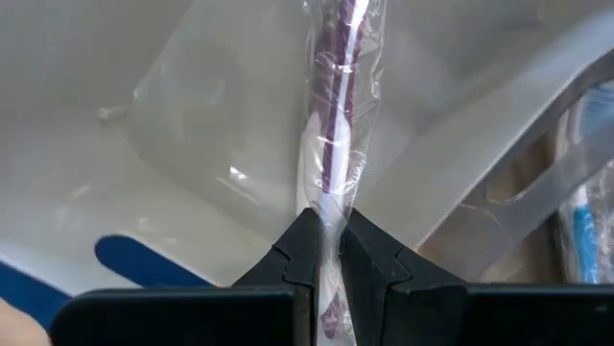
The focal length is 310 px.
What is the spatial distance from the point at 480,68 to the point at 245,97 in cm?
11.3

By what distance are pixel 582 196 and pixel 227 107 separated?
0.178 meters

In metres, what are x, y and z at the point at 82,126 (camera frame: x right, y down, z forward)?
(-0.106, -0.021, 0.147)

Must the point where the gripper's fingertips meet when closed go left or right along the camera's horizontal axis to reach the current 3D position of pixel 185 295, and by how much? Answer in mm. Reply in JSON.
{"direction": "left", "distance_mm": 24}

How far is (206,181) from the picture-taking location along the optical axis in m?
0.161

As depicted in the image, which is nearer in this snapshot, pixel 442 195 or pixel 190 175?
pixel 442 195

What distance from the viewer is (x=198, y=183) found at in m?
0.161

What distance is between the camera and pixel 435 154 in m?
0.139

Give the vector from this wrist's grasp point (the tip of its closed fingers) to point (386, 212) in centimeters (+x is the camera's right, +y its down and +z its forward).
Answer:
(2.5, 0.0, 3.0)

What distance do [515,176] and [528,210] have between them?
2.3cm

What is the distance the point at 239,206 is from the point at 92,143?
0.076 m

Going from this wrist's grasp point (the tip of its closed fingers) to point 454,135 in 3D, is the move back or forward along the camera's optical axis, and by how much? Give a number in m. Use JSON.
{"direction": "forward", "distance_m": 0.028}

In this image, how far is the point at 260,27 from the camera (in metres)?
0.142

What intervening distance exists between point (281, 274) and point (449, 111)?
0.414ft

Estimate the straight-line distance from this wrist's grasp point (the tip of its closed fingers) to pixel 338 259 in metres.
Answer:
0.013

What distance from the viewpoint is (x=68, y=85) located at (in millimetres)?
142

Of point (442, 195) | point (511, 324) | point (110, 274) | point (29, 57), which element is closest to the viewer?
point (511, 324)

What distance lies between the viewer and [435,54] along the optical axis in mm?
149

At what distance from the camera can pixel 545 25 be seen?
0.128 meters

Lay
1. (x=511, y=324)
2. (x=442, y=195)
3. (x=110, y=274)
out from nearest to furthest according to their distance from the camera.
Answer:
(x=511, y=324), (x=442, y=195), (x=110, y=274)

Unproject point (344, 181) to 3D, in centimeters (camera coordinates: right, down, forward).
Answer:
(1.3, 0.3, 10.0)

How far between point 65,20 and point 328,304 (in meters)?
0.162

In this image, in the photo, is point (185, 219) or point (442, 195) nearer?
point (442, 195)

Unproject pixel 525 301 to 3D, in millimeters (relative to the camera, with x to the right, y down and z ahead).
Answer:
(24, 14, 34)

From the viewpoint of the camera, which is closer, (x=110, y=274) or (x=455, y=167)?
(x=455, y=167)

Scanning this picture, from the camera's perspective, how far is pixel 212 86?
14.8cm

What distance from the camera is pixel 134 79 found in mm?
144
